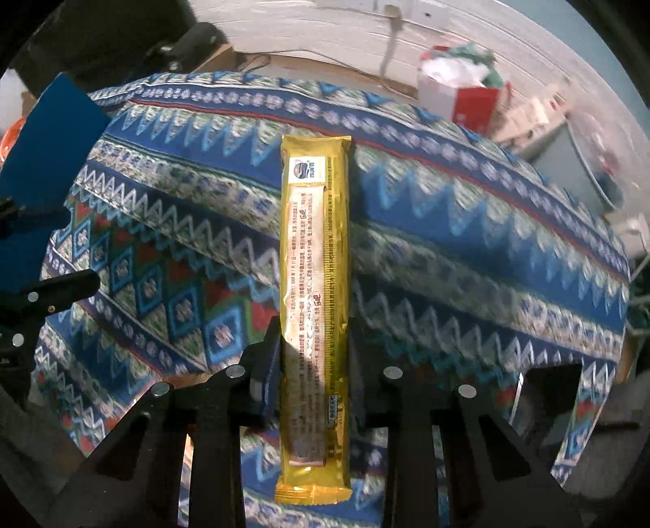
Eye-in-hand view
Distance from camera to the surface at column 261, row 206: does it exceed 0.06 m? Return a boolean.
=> true
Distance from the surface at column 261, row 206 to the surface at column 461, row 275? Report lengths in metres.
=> 0.138 m
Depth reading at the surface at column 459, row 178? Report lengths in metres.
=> 0.136 m
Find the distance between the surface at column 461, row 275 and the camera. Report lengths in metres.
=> 0.139 m
